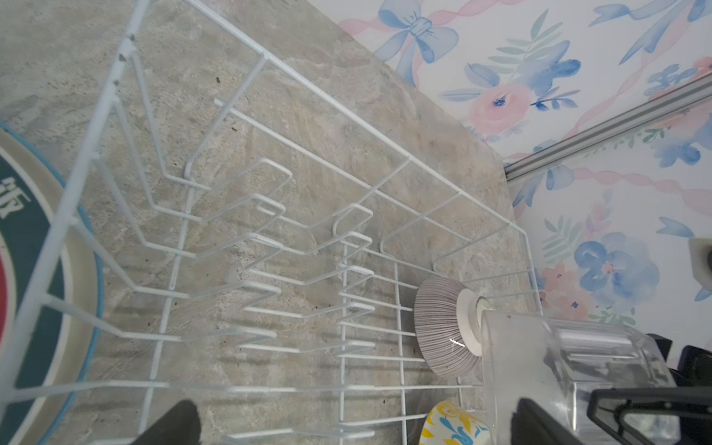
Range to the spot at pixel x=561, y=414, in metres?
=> 0.178
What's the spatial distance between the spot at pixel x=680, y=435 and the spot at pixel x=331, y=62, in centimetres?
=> 46.0
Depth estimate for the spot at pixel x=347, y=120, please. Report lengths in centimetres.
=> 42.6
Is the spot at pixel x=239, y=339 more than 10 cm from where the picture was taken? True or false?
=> True
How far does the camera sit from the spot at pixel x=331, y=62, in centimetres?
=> 44.1
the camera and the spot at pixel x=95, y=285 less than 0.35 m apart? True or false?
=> True
